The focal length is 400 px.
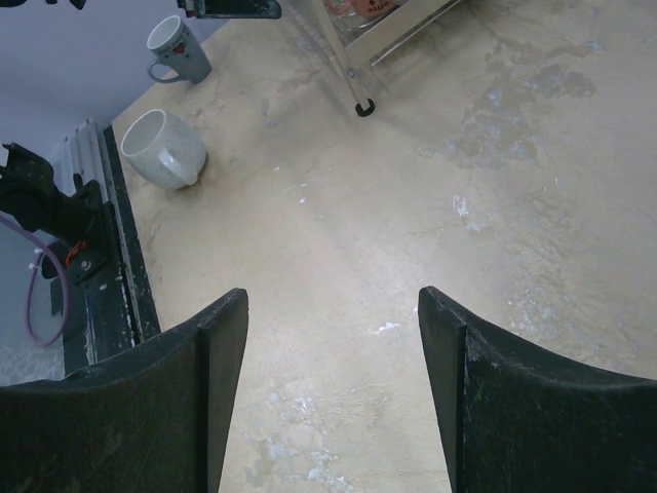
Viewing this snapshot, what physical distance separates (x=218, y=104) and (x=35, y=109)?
15.05 inches

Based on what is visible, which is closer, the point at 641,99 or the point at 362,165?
the point at 641,99

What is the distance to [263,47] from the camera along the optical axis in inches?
25.67

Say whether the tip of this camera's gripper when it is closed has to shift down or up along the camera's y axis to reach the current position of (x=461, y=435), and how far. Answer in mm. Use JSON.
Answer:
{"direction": "down", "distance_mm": 30}

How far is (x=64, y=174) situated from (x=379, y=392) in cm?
73.5

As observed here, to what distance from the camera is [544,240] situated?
1.108ft

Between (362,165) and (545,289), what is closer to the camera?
(545,289)

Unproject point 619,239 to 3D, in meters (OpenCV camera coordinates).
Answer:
(0.223, -0.009, 0.313)

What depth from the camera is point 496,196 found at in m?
0.372

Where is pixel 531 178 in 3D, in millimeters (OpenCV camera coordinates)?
(179, -67, 366)

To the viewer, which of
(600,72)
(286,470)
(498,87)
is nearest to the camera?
(286,470)

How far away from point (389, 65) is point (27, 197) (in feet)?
1.636

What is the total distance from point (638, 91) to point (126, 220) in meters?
0.653

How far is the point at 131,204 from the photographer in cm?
62.7

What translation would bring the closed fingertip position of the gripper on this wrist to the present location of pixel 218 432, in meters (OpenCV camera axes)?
(-0.031, 0.034, -0.039)

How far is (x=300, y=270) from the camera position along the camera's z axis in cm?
43.2

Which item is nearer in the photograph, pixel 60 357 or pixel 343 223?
pixel 343 223

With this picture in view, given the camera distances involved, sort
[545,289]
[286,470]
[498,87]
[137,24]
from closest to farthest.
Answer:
[545,289], [286,470], [498,87], [137,24]

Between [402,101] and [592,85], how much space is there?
191mm

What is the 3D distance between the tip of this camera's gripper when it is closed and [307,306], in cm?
26.6

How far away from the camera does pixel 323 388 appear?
36.6 cm

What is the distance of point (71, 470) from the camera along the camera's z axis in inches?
2.19

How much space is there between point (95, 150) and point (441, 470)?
0.773 metres

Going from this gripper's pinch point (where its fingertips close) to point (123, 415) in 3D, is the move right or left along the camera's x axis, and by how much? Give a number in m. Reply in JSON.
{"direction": "left", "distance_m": 0.032}

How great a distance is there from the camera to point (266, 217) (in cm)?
48.8

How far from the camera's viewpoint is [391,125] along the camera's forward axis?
0.464 m

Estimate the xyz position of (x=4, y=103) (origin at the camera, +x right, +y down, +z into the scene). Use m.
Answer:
(-0.588, -0.264, 0.707)
